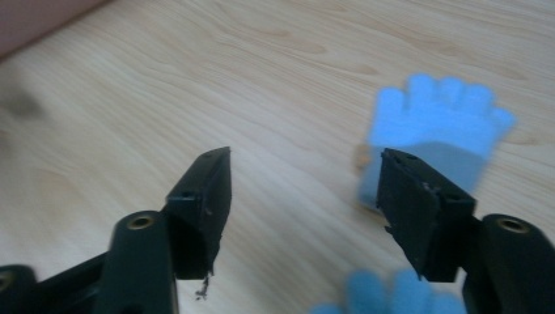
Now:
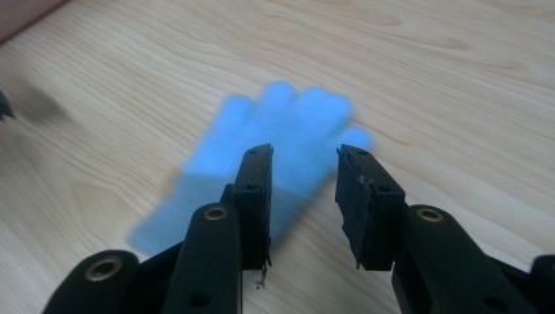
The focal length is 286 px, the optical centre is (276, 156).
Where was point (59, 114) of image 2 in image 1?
[37, 114]
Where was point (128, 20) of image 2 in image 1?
[107, 44]
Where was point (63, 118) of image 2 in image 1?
[39, 117]
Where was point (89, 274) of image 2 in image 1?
on the gripper
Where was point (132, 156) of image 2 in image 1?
[87, 150]
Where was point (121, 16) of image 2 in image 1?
[101, 40]
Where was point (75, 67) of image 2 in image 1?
[56, 79]
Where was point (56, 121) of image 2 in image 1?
[34, 119]
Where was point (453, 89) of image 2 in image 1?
[356, 106]
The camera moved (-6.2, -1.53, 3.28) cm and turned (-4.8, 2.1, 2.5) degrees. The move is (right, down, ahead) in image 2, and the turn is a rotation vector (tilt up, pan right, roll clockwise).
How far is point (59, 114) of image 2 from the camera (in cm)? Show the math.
Same point in image 1: (37, 114)
Lens distortion: small
Without the rotation = (37, 114) rotated by (4.8, -2.1, -2.5) degrees = (13, 99)
Shift in x = 13 - 59 = -46 px
Pixels from centre = 13 - 276 = -263 px
Depth = (focal length * move right - pixels from centre * move ahead) / shift = (286 * (-6.2) - (-263) * 3.28) / (-46) = (-1773.2 - (-862.64)) / (-46) = -910.56 / (-46) = 19.8 cm
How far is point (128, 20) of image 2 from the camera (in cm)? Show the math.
Same point in image 1: (107, 44)
Lens distortion: small
Without the rotation = (107, 44) rotated by (4.8, -2.1, -2.5) degrees = (80, 21)
Shift in x = 80 - 128 = -48 px
Pixels from centre = 80 - 276 = -196 px
Depth = (focal length * move right - pixels from centre * move ahead) / shift = (286 * (-6.2) - (-196) * 3.28) / (-48) = (-1773.2 - (-642.88)) / (-48) = -1130.32 / (-48) = 23.5 cm
